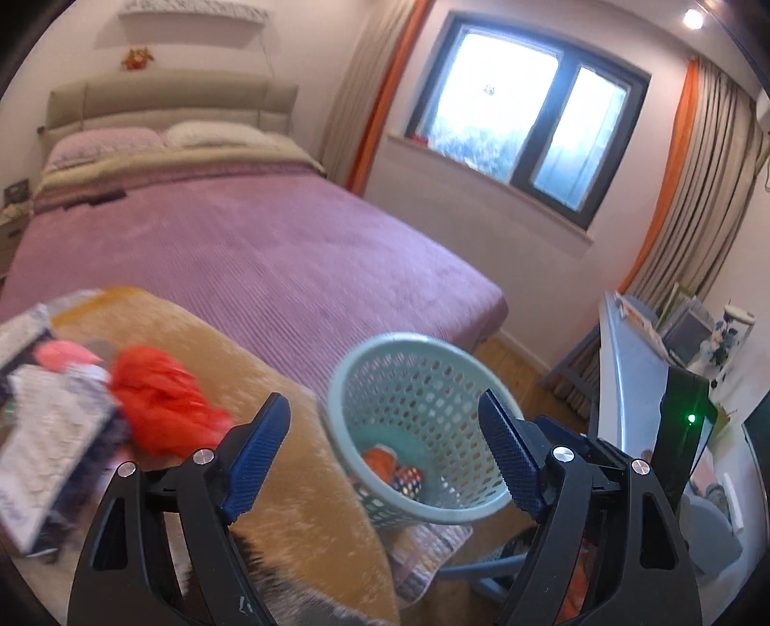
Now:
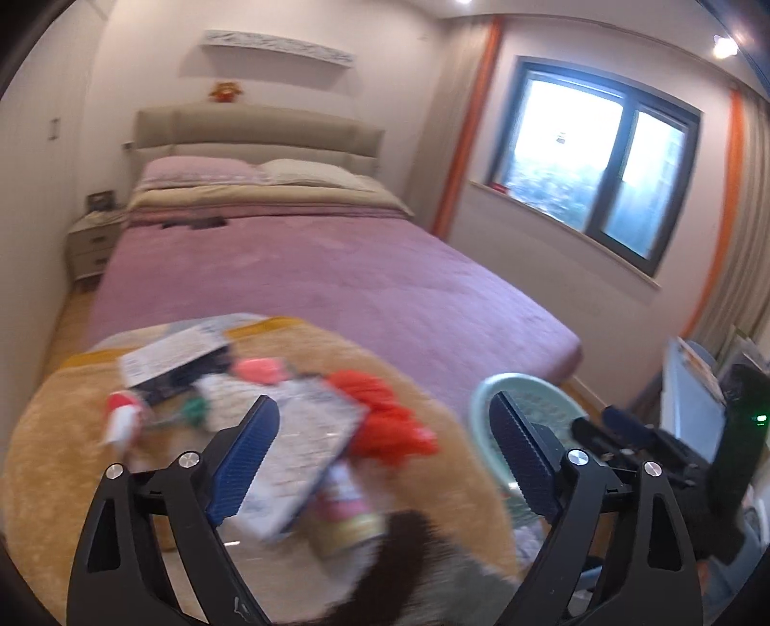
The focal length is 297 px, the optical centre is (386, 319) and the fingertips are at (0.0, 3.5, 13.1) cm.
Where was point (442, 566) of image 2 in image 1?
[272, 604]
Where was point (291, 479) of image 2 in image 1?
[41, 488]
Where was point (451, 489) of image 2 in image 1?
[281, 499]
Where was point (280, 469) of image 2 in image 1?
[35, 475]
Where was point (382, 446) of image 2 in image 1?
[171, 445]
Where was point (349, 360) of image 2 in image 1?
[170, 333]
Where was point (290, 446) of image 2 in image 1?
[44, 448]
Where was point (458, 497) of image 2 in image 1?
[291, 511]
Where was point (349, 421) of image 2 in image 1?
[95, 419]
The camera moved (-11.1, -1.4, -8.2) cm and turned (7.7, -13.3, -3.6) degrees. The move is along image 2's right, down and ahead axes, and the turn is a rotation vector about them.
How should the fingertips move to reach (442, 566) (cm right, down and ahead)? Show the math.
In image 1: (272, 604)
Lens distortion: too large to triangulate
Estimated depth ≈ 18.9 cm
Right of the camera ≈ 4.9 cm
Down from the camera ≈ 21.5 cm
From the fingertips = (right, down, depth) − fingertips = (4.9, 21.5, 18.9) − (0.0, 3.5, 13.1) = (4.9, 18.0, 5.8) cm
Would closing now pinch that exact spot? no
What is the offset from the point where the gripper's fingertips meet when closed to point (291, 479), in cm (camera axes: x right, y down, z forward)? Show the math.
In image 1: (41, 488)
Lens distortion: too large to triangulate
Estimated depth ≈ 15.4 cm
Right of the camera ≈ -5.7 cm
Down from the camera ≈ 9.6 cm
From the fingertips = (right, down, depth) − fingertips = (-5.7, 9.6, 15.4) − (0.0, 3.5, 13.1) = (-5.7, 6.1, 2.3) cm
Would closing now pinch that exact spot? no
